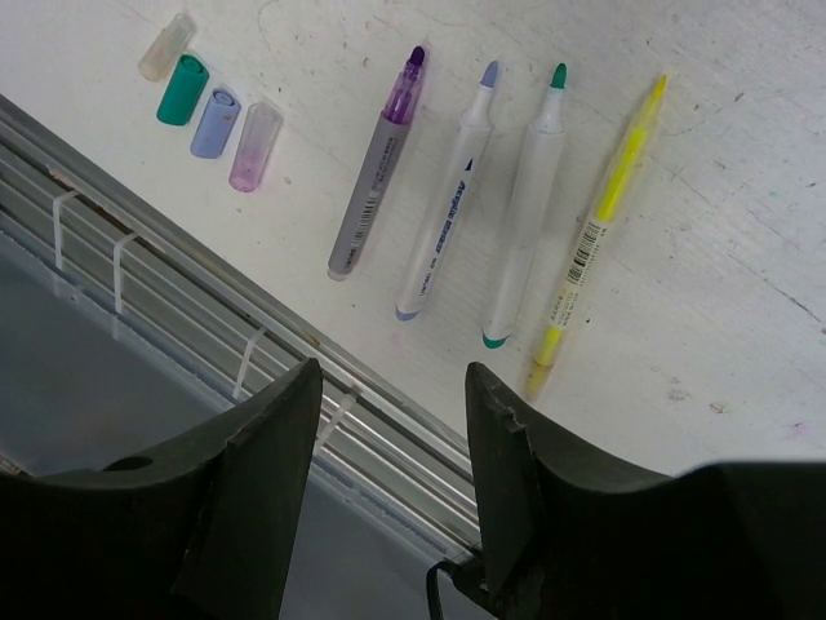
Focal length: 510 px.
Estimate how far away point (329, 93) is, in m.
0.195
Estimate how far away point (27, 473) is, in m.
0.651
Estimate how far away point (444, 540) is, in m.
0.339
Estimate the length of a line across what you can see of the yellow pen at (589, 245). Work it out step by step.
True size ≈ 13.4 cm
Endpoints: (526, 393), (662, 75)
Apparent size = √((662 − 526)² + (393 − 75)²) = 346 px
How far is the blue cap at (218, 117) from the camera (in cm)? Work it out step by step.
True size ≈ 3.1 cm
Endpoints: (201, 157), (229, 94)
Apparent size = √((229 − 201)² + (157 − 94)²) = 69 px
Depth = focal length × true size ÷ apparent size = 510 × 3.1 ÷ 69 = 22.9 cm
